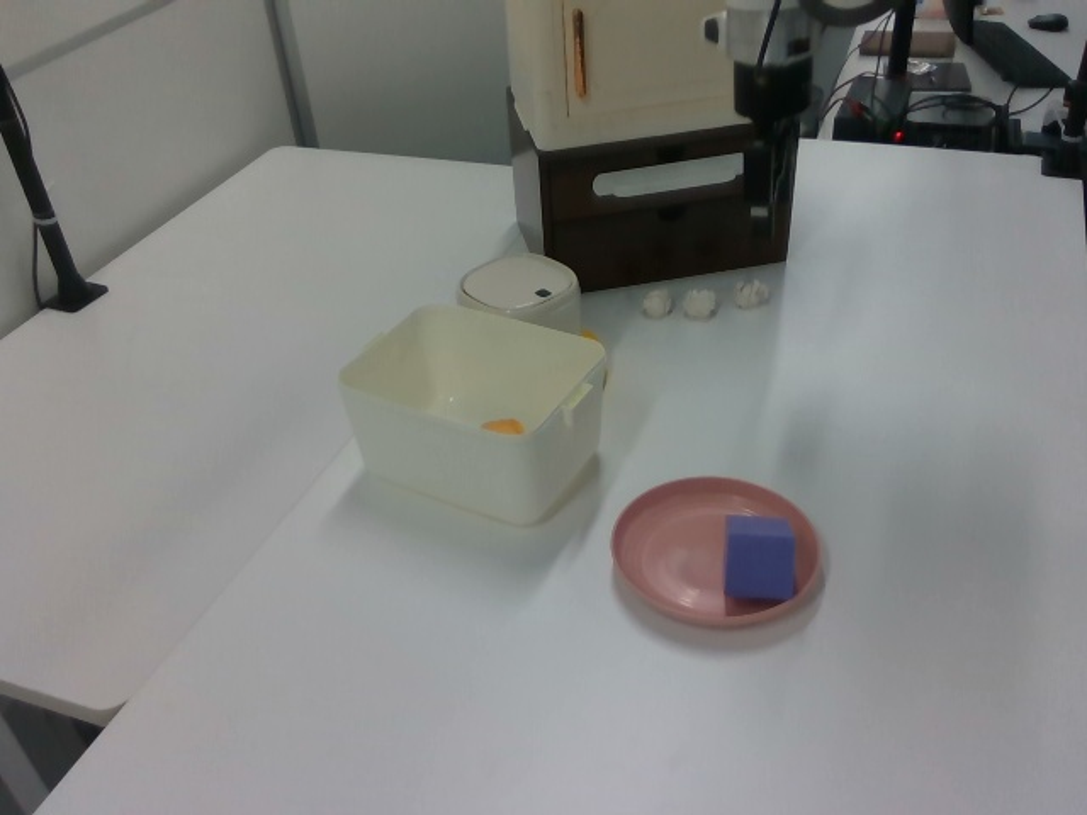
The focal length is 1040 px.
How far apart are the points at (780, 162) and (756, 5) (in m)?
0.15
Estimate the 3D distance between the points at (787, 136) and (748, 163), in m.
0.06
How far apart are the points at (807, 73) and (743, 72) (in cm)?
6.0
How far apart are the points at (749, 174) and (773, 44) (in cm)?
11.8
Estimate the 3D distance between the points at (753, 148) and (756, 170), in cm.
2.1
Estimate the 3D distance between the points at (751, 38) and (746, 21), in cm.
1.6
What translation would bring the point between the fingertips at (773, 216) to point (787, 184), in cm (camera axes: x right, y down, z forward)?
1.9, -3.8, 2.0
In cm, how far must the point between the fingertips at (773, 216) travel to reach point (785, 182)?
4.8
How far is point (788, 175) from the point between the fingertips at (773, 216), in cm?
5.2
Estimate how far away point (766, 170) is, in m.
0.99
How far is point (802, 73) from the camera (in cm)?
97.7
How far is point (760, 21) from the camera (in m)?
0.94
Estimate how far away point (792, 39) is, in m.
0.95
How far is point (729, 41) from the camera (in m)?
0.98
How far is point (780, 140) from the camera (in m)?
1.02
